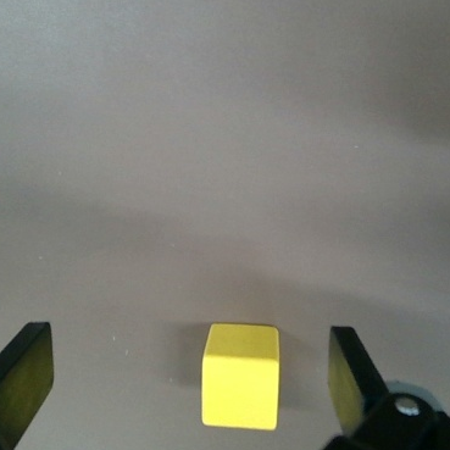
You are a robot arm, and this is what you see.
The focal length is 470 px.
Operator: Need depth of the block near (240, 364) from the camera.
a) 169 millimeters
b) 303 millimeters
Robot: b) 303 millimeters
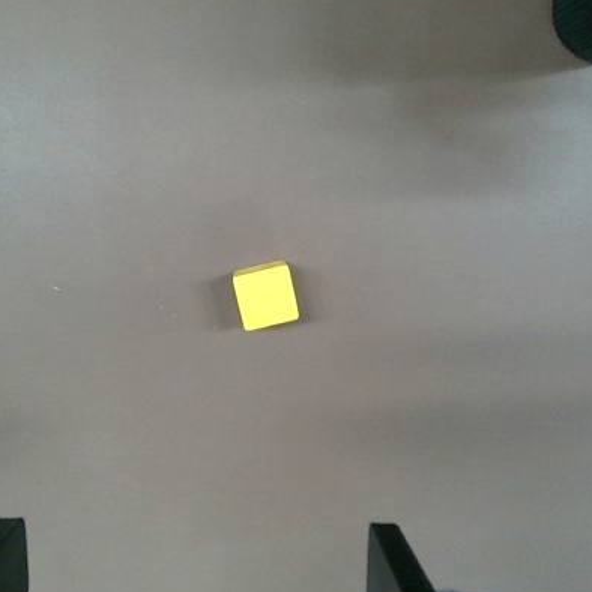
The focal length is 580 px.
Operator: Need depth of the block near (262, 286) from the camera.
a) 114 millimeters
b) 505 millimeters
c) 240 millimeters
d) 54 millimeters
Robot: b) 505 millimeters
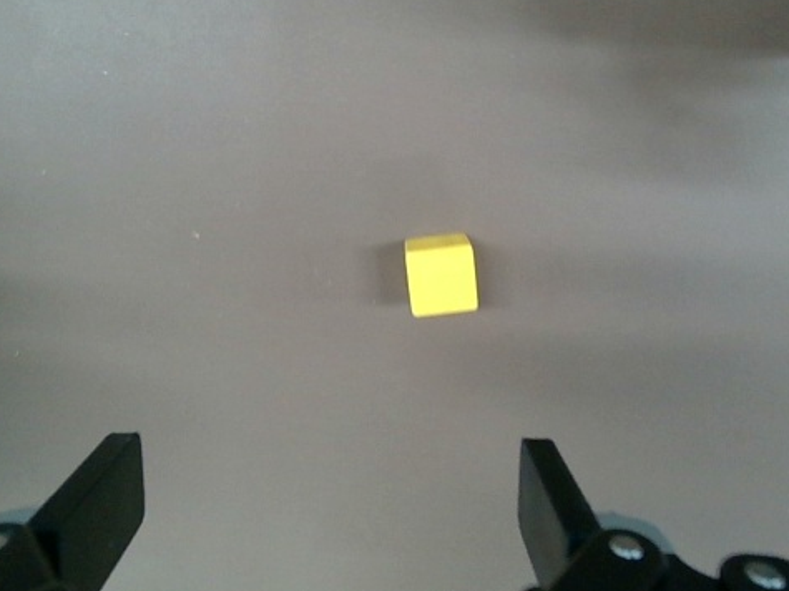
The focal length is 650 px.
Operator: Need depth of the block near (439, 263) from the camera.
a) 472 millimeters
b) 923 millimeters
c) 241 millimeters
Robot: a) 472 millimeters
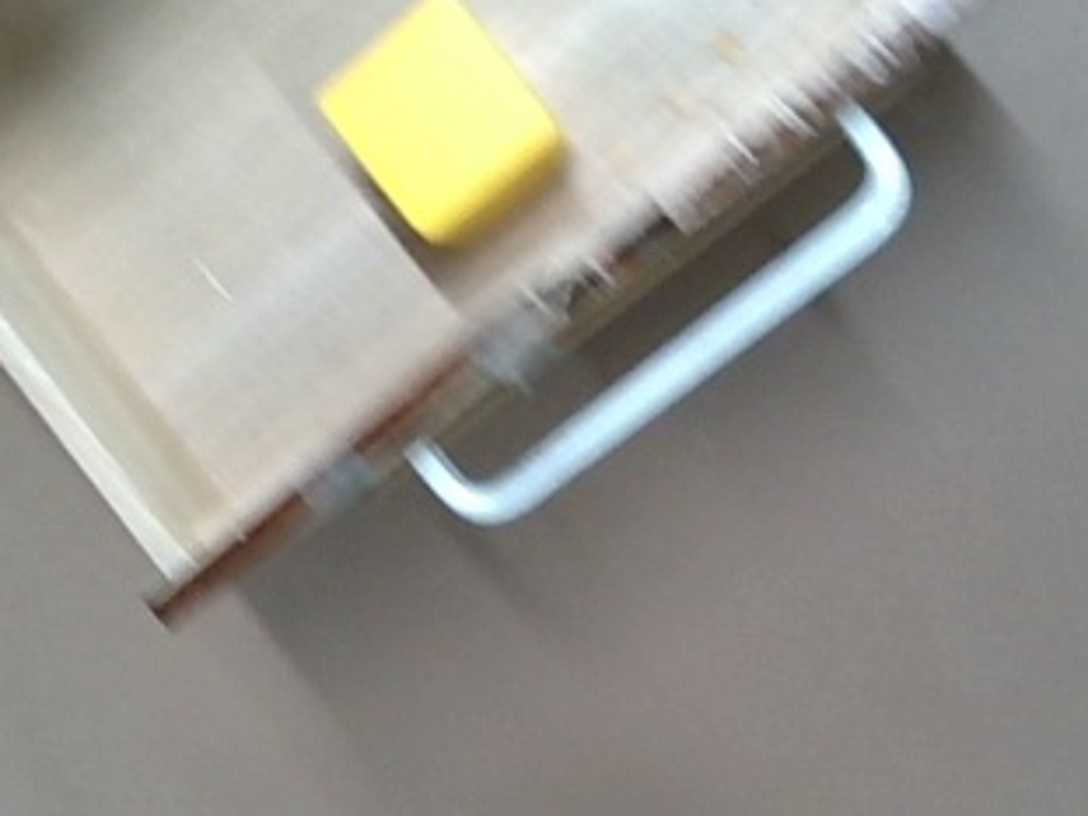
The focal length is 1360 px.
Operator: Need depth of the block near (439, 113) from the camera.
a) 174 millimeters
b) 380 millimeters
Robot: b) 380 millimeters
